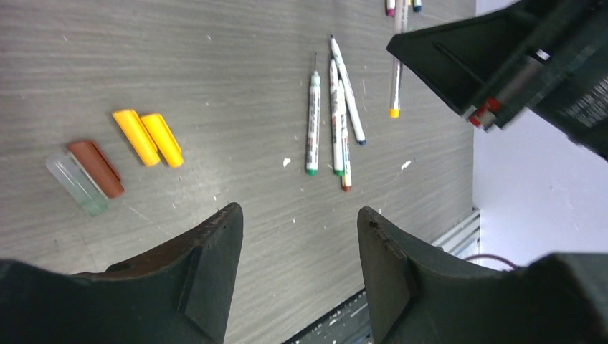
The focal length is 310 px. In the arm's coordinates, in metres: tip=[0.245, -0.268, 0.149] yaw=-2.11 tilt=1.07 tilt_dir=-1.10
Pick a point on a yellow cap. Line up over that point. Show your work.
Yellow cap: pixel (125, 116)
Going straight down, the gripper lands at: (184, 191)
Offset right in the picture: about -0.045 m
Offset up in the picture: about 0.054 m
Picture right, in the arm's axes = (cos(yaw), sin(yaw)) = (cos(-2.11), sin(-2.11)) = (-0.513, -0.858)
Picture up, in the arm's axes = (-sin(yaw), cos(yaw)) = (0.858, -0.513)
Move = offset right * picture right + offset up * picture up = -0.045 * (-0.513, -0.858) + 0.054 * (0.858, -0.513) = (0.069, 0.011) m
Target = tip + move = (0.245, -0.268) + (0.069, 0.011) = (0.314, -0.257) m
Distance to move = sqrt(0.069^2 + 0.011^2) = 0.070 m
Lined up before the move (within 0.02 m)? 0.070 >= 0.02, so no
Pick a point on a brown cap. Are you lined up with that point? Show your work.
Brown cap: pixel (89, 155)
Going straight down, the gripper lands at: (184, 191)
Offset right in the picture: about -0.064 m
Offset up in the picture: about 0.028 m
Picture right, in the arm's axes = (cos(yaw), sin(yaw)) = (cos(-2.11), sin(-2.11)) = (-0.513, -0.858)
Picture up, in the arm's axes = (-sin(yaw), cos(yaw)) = (0.858, -0.513)
Move = offset right * picture right + offset up * picture up = -0.064 * (-0.513, -0.858) + 0.028 * (0.858, -0.513) = (0.057, 0.041) m
Target = tip + move = (0.245, -0.268) + (0.057, 0.041) = (0.302, -0.227) m
Distance to move = sqrt(0.057^2 + 0.041^2) = 0.070 m
Lined up (within 0.02 m)? 0.070 >= 0.02, so no
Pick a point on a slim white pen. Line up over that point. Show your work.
Slim white pen: pixel (360, 135)
Going straight down, the gripper lands at: (184, 191)
Offset right in the picture: about 0.208 m
Offset up in the picture: about 0.056 m
Picture right, in the arm's axes = (cos(yaw), sin(yaw)) = (cos(-2.11), sin(-2.11)) = (-0.513, -0.858)
Picture up, in the arm's axes = (-sin(yaw), cos(yaw)) = (0.858, -0.513)
Move = offset right * picture right + offset up * picture up = 0.208 * (-0.513, -0.858) + 0.056 * (0.858, -0.513) = (-0.059, -0.207) m
Target = tip + move = (0.245, -0.268) + (-0.059, -0.207) = (0.186, -0.475) m
Distance to move = sqrt((-0.059)^2 + (-0.207)^2) = 0.215 m
Lined up before the move (within 0.02 m)? 0.215 >= 0.02, so no
